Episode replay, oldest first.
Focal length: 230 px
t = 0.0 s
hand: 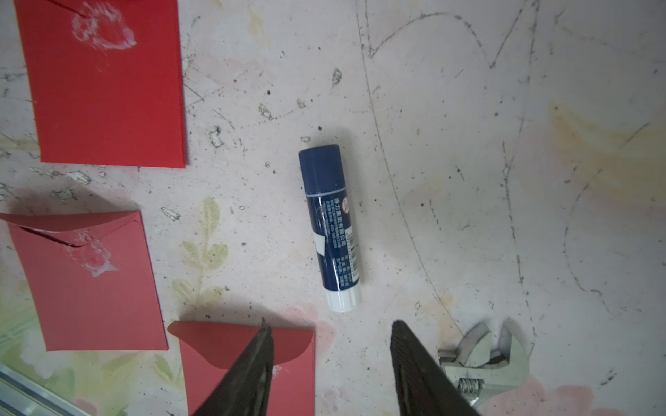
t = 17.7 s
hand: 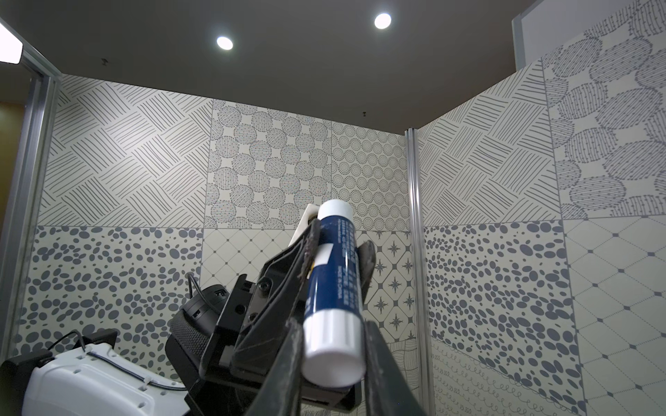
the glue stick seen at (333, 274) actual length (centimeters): 9.0
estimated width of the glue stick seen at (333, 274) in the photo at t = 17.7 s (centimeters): 2.2
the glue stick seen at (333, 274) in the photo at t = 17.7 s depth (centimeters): 9.9
